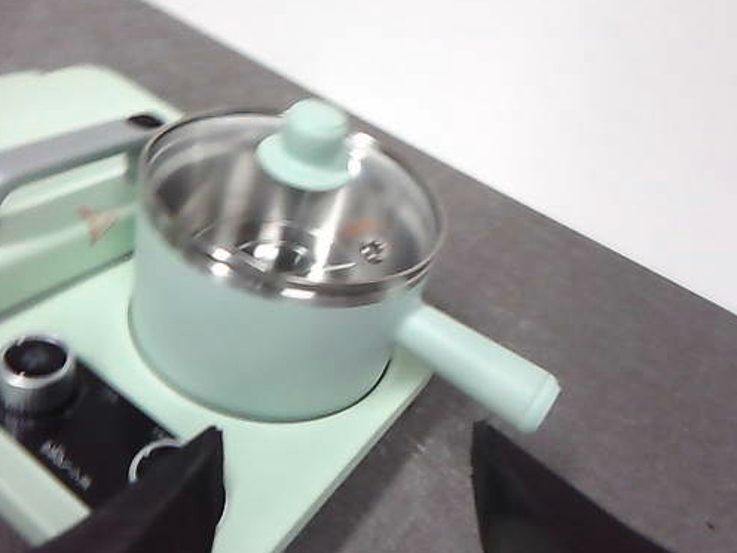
(1) Depth to pixel (217, 185), please. Give it in centimeters. Format: JSON
Solution: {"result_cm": 37.2}
(2) Between pixel (26, 109) and pixel (495, 162), how much farther out is the latter, in centimeters? Format: JSON
Solution: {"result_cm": 29.5}
(3) How far away does pixel (326, 128) sit from the point where this was shot, in centimeters? Format: JSON
Solution: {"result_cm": 31.3}
(4) Is pixel (706, 348) nearer than 100 centimeters to the camera or not? Format: JSON
Solution: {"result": true}
(5) Now find how far pixel (706, 348) is from pixel (326, 128). Give it in centimeters. Format: JSON
Solution: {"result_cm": 44.8}
(6) the depth at pixel (375, 381), in centimeters? Format: JSON
Solution: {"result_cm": 36.7}
(7) Range to pixel (289, 186), in centimeters? Format: JSON
Solution: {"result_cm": 34.8}
